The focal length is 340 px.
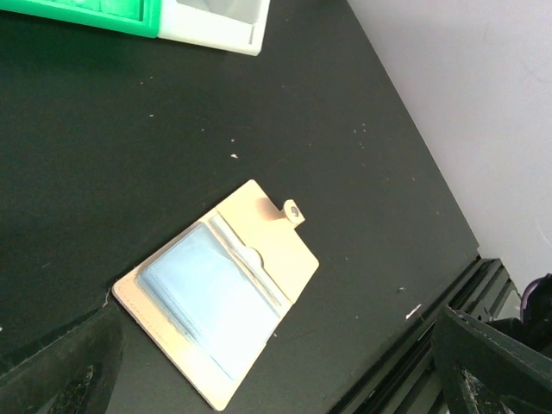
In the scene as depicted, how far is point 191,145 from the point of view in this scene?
287 millimetres

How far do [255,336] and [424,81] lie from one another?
68.3 centimetres

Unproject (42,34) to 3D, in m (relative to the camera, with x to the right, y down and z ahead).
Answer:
(-0.169, -0.127, 0.241)

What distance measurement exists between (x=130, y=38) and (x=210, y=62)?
81 mm

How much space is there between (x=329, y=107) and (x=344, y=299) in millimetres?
271

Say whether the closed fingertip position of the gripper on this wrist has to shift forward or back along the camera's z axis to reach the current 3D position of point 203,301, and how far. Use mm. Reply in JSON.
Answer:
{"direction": "forward", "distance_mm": 133}

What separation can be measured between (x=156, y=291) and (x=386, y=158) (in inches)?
16.54

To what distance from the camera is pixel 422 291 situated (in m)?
0.434

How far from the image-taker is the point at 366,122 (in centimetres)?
53.3

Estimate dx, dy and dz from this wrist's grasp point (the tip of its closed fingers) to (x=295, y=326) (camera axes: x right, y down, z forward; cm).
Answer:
(1.5, 6.4, 18.4)

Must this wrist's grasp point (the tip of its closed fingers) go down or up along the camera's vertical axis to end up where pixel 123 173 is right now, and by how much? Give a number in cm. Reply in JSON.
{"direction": "up", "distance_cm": 5.9}

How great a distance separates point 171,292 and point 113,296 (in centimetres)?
3.4

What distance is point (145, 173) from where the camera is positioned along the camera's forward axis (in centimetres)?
24.9

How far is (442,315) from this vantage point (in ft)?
0.299

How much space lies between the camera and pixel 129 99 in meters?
0.266

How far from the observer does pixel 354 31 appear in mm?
668

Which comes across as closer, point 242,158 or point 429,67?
point 242,158

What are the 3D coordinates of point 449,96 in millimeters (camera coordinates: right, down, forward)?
(356, -234, 690)

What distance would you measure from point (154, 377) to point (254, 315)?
0.080 m

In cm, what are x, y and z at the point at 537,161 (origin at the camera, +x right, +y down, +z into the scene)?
(47.8, -8.8, 61.2)

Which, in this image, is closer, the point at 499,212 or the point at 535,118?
the point at 535,118

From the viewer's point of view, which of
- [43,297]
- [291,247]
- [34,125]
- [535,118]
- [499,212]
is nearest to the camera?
[43,297]

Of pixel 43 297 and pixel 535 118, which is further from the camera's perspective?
pixel 535 118

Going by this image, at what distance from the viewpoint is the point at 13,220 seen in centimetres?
18.5

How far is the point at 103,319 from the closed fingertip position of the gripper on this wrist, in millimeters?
46

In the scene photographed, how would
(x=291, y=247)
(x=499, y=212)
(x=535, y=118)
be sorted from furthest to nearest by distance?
(x=499, y=212) → (x=535, y=118) → (x=291, y=247)

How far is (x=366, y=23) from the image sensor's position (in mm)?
781
